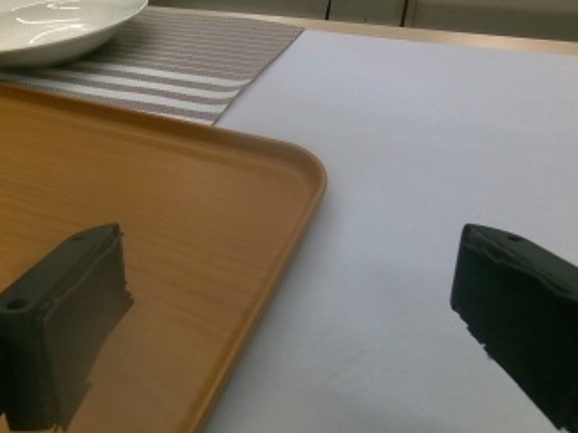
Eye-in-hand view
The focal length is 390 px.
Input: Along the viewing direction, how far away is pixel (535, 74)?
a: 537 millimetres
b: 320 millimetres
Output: b
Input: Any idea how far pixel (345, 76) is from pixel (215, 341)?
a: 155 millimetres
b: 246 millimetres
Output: b
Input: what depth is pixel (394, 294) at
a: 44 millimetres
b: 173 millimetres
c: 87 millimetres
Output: b
